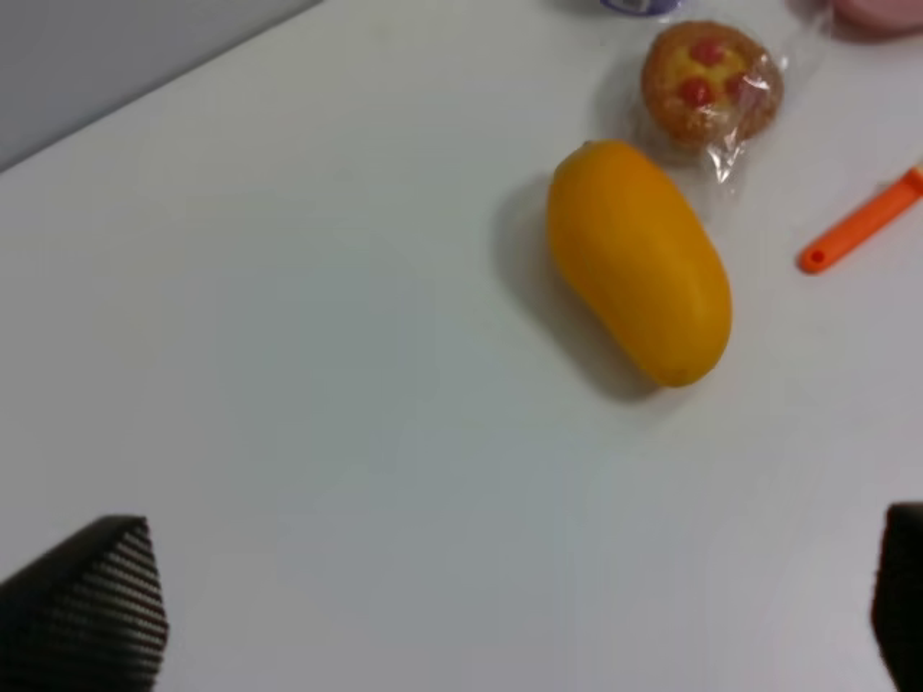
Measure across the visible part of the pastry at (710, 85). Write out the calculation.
Physical span ≈ 6.5 cm
Opposite edges: (642, 85), (782, 85)
Span in the image = 782 - 642 = 140 px
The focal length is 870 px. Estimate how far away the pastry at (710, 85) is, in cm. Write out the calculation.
Depth = focal length * physical span / span in the image = 870 * 6.5 / 140 = 40.4 cm
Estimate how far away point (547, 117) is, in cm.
41.0
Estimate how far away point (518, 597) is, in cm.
31.7
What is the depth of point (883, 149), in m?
0.423
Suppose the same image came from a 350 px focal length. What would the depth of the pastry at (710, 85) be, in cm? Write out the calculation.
Depth = focal length * physical span / span in the image = 350 * 6.5 / 140 = 16.2 cm
